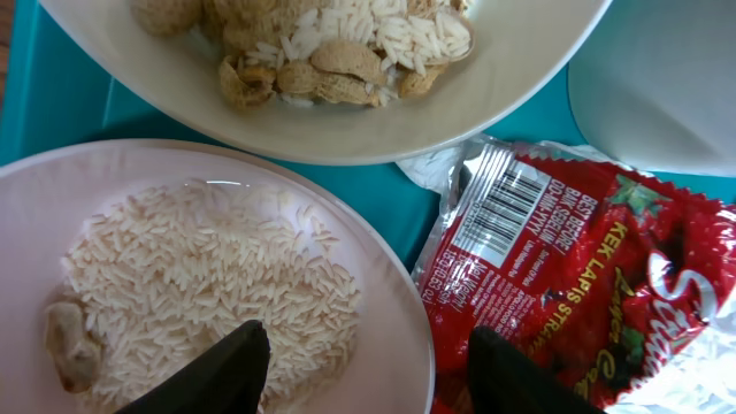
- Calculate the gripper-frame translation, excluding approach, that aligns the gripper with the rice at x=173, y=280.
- 6.0 cm left / 0.2 cm up
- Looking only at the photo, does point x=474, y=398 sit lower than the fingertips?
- yes
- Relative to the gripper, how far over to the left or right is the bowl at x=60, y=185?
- 6.9 cm left
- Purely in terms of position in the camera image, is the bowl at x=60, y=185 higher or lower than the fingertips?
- higher
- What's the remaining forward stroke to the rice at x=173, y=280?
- roughly 2.2 cm
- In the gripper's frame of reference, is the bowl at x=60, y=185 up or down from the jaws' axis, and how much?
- 4.0 cm up
